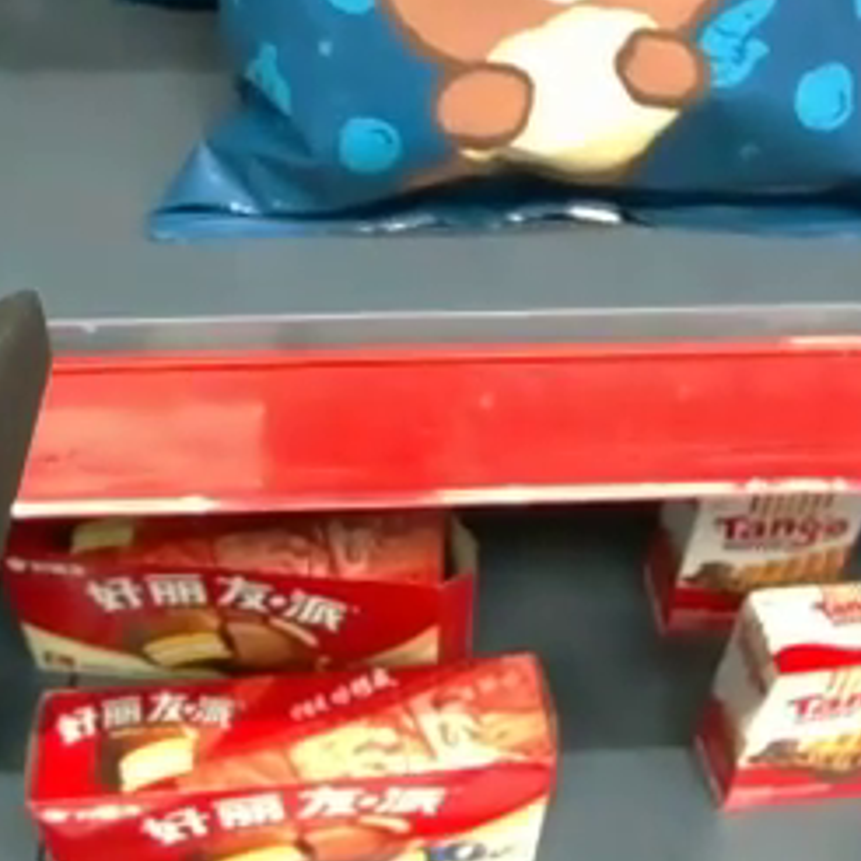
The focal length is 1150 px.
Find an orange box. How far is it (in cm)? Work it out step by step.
Pixel: (257, 785)
Opposite edges: (33, 803), (553, 763)
Size in the image = sqrt((553 - 33)^2 + (803 - 763)^2) = 522 px
Real size ≈ 24.3 cm
Depth = focal length * real size / size in the image = 1150 * 24.3 / 522 = 53.5 cm
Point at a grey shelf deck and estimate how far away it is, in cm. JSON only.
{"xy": [15, 103], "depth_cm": 35.7}
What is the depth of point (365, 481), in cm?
30.8
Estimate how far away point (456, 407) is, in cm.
30.0
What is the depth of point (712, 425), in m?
0.306
